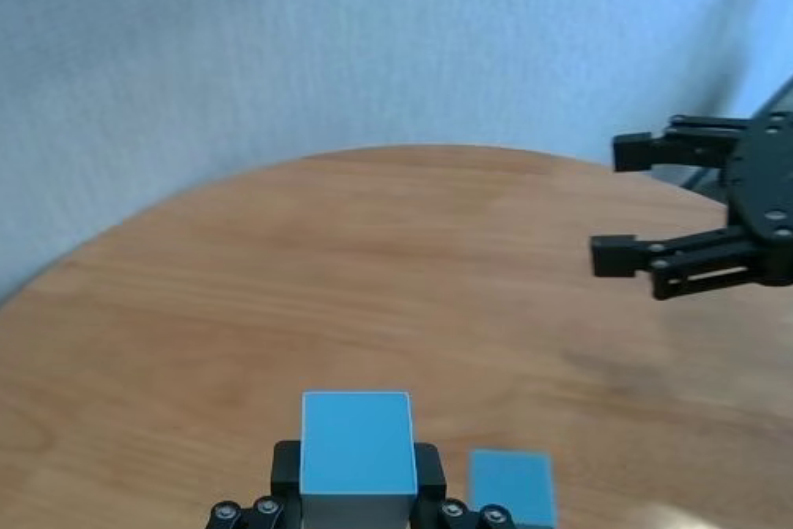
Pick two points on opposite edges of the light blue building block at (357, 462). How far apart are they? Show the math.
Actual size ≈ 3.0 cm
Opposite edges: (301, 462), (414, 462)
Size in pixels = 414 - 301 = 113 px
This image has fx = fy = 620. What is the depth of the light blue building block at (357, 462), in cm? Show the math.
Distance from the camera = focal length * actual size / size in pixels = 620 * 3.0 / 113 = 16.5 cm
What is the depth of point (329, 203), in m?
0.472
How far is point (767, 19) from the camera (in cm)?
143.1
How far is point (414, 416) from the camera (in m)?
0.328
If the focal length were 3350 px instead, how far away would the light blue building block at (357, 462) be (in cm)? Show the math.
Distance from the camera = focal length * actual size / size in pixels = 3350 * 3.0 / 113 = 88.9 cm
